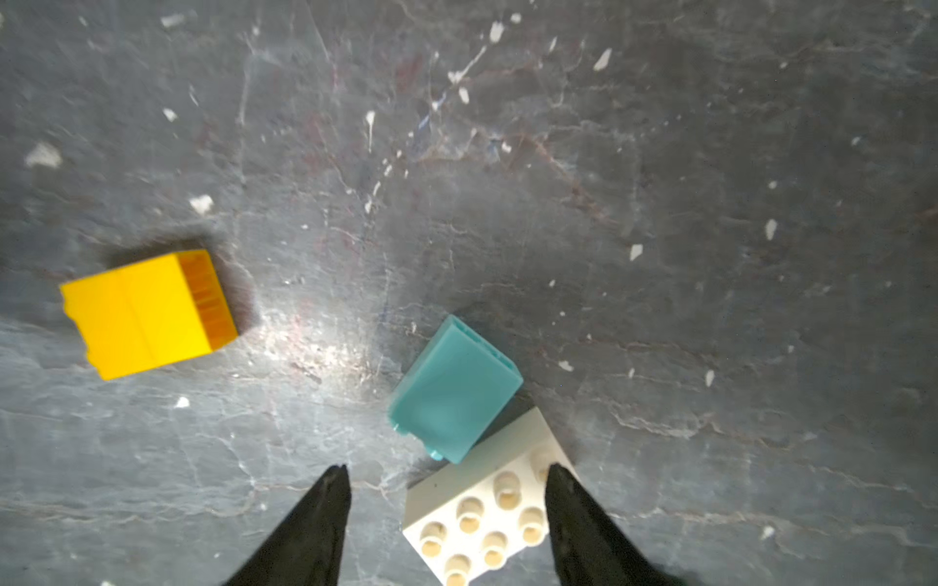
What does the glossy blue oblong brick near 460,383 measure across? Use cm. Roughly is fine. About 3 cm.
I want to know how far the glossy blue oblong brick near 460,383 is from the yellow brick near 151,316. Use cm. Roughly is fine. About 10 cm.
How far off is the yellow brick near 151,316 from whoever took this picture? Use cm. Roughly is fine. About 11 cm.
